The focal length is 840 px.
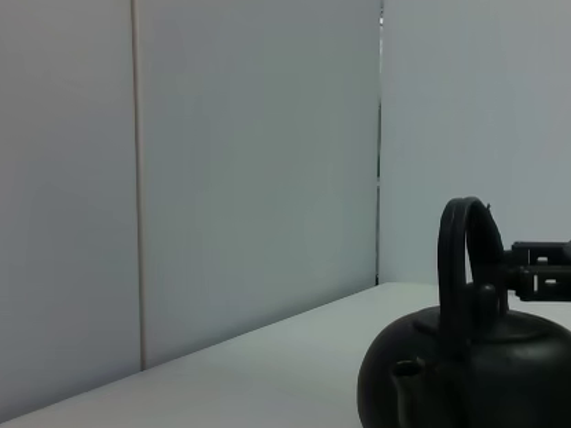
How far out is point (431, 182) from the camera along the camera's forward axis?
0.948 meters

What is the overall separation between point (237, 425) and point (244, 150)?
0.286 m

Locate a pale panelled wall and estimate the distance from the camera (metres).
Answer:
(237,103), 0.741 metres

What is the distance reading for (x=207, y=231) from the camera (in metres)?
0.719

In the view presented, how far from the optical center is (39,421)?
557 millimetres

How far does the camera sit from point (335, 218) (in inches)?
35.32

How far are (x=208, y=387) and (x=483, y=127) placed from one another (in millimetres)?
452

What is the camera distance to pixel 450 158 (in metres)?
0.933

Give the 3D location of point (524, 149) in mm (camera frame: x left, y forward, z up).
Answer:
(-249, 889, 67)

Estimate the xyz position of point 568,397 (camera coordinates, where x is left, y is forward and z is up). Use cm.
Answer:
(-14.2, 42.8, -9.2)

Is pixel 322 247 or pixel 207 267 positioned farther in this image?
pixel 322 247

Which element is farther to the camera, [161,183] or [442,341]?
[161,183]

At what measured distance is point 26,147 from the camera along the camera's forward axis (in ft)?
1.829

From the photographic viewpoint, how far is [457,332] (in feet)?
1.405

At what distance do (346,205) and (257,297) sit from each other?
17.7 cm

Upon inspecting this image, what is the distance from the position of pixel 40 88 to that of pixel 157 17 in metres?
0.127

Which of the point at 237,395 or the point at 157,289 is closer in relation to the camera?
the point at 237,395

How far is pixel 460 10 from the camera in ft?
2.972
